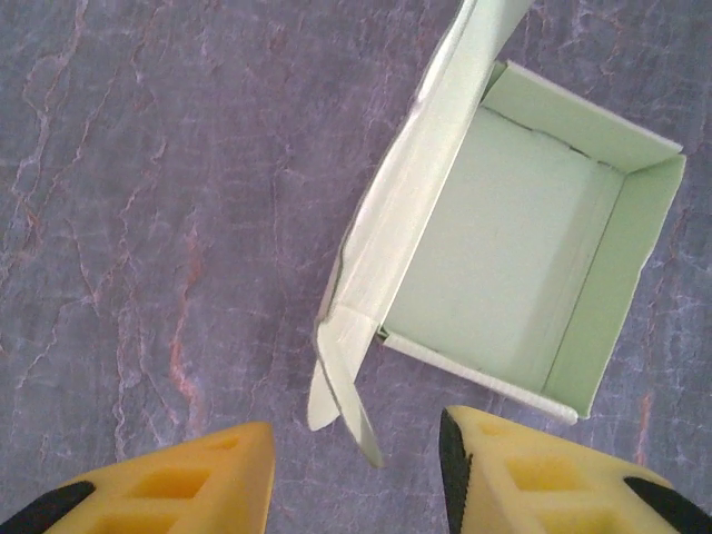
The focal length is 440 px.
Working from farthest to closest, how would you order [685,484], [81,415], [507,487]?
[685,484]
[81,415]
[507,487]

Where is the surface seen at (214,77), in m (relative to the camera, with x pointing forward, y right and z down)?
(0.243, -0.076, -0.107)

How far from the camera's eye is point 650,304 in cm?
25.4

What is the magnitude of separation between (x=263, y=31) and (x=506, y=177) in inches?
6.38

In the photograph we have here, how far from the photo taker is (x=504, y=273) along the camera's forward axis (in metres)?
0.247

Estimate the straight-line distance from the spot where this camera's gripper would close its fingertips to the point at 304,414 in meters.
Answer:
0.150

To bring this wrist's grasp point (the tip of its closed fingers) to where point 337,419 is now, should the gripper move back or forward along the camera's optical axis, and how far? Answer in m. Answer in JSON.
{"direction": "forward", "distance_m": 0.143}

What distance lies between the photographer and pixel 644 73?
26.4 centimetres

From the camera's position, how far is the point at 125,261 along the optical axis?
233 mm

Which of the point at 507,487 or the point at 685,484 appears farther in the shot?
the point at 685,484

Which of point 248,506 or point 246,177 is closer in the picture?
point 248,506

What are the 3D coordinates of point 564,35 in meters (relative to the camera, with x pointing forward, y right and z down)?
(0.261, 0.129, -0.140)

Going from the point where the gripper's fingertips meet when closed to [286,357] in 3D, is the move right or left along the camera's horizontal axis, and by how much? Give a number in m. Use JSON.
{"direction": "left", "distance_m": 0.036}

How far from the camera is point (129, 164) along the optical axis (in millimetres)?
236

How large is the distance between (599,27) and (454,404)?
0.242 m

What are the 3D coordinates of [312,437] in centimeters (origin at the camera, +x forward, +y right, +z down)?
(23.4, -2.1, 9.1)

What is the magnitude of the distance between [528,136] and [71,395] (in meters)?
0.289

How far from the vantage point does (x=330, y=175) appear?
0.244 meters

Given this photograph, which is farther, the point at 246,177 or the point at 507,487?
the point at 246,177

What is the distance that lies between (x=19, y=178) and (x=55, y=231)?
0.113 ft

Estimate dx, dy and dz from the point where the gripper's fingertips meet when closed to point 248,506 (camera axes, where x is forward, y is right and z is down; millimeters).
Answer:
(-19, -19, 6)

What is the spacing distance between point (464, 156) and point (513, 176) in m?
0.031

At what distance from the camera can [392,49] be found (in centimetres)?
25.2

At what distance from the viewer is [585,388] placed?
0.217 metres

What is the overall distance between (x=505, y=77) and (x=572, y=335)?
143 mm

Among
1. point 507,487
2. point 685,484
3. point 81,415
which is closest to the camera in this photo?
point 507,487

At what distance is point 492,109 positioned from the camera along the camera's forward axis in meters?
0.248
